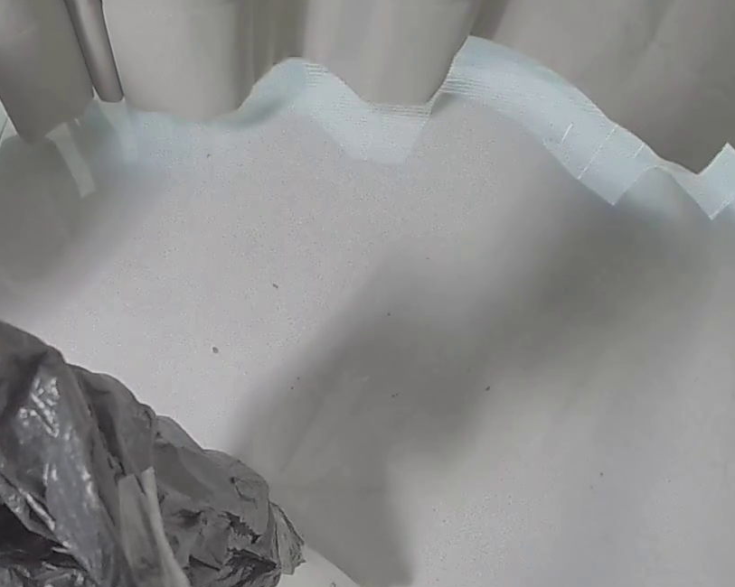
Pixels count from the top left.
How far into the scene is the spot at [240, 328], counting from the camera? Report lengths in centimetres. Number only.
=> 26.8
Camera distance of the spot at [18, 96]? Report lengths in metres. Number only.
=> 0.235
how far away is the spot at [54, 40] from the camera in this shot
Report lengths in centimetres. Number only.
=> 22.6
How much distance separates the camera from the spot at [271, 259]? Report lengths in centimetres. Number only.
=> 29.7
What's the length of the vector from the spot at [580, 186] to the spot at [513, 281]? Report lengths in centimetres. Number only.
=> 13.6
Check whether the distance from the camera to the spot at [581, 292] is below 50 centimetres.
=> yep
